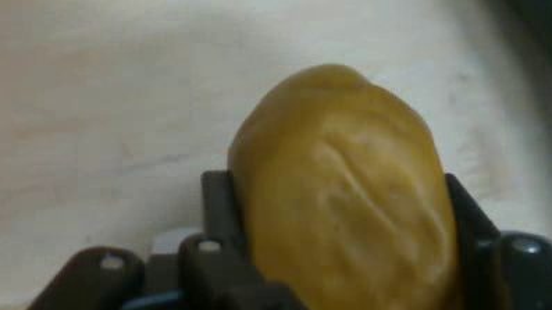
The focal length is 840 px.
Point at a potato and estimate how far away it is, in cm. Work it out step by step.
Location: (349, 196)
Opposite edges: (248, 238), (446, 189)
Apparent size = sqrt((446 - 248)^2 + (238 - 189)^2) = 204 px
Physical size ≈ 3.9 cm
Depth = focal length * physical size / apparent size = 840 * 3.9 / 204 = 16.1 cm
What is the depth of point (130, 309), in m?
0.13
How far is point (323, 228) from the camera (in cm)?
15.2
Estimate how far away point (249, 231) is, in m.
0.16
